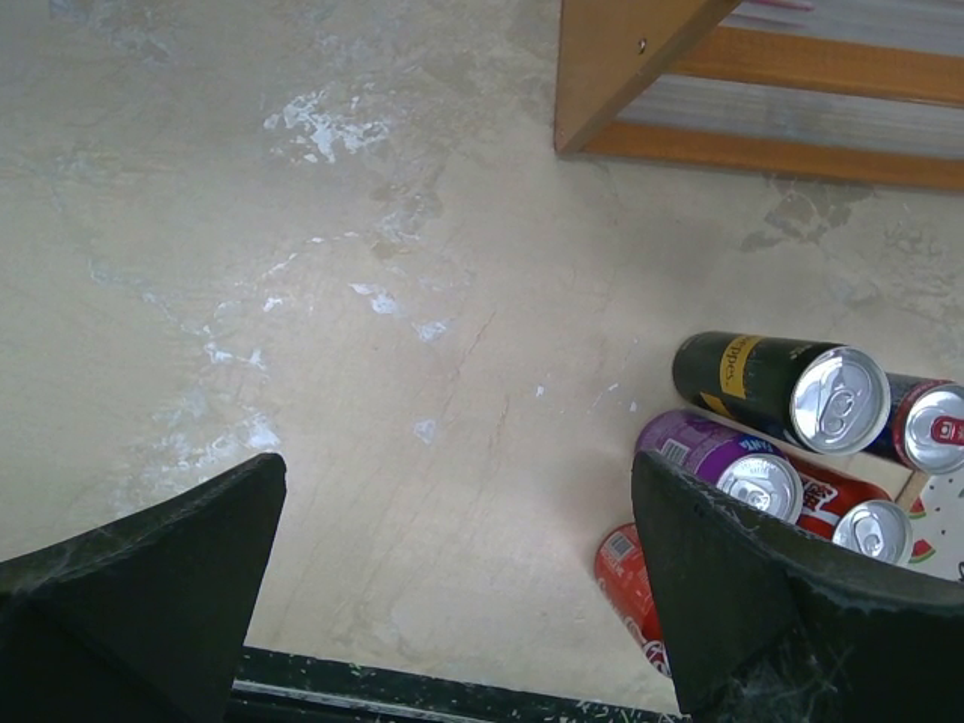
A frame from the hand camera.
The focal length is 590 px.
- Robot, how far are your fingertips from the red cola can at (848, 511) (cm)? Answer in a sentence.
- The separation between the fingertips and the red cola can at (848, 511) measures 28.9 cm.
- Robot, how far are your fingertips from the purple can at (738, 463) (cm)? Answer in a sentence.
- The separation between the fingertips and the purple can at (738, 463) measures 22.9 cm.
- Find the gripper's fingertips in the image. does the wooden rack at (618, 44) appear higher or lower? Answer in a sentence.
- The wooden rack at (618, 44) is higher in the image.
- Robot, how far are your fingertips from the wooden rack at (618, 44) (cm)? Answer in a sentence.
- The separation between the fingertips and the wooden rack at (618, 44) measures 23.1 cm.
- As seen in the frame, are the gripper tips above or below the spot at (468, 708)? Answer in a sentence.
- The gripper tips appear above the spot at (468, 708) in the frame.
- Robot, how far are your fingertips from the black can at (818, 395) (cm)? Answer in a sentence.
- The separation between the fingertips and the black can at (818, 395) measures 22.2 cm.
